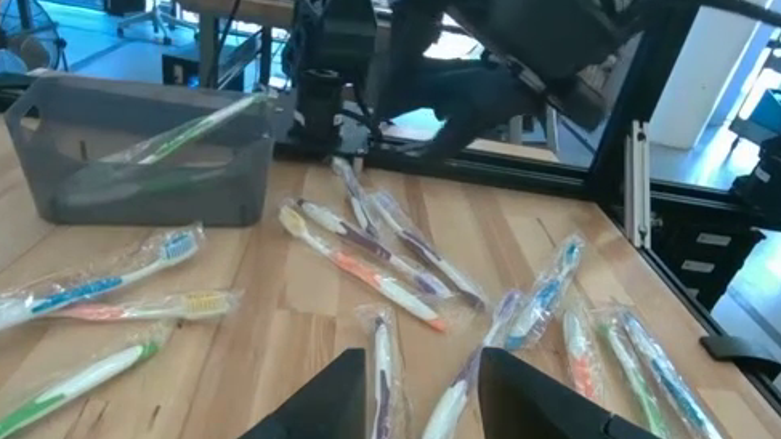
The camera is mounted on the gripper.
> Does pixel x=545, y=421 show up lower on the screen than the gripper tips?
Yes.
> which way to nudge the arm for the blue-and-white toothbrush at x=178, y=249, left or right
The blue-and-white toothbrush at x=178, y=249? left.
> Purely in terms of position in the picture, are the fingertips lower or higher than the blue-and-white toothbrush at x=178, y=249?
In the picture, the fingertips appear lower than the blue-and-white toothbrush at x=178, y=249.
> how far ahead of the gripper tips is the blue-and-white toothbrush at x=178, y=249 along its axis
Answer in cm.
It's 27.7 centimetres.
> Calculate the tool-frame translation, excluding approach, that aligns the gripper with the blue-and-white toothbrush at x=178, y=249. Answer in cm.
You'd move 16.5 centimetres to the left and 5.5 centimetres down.
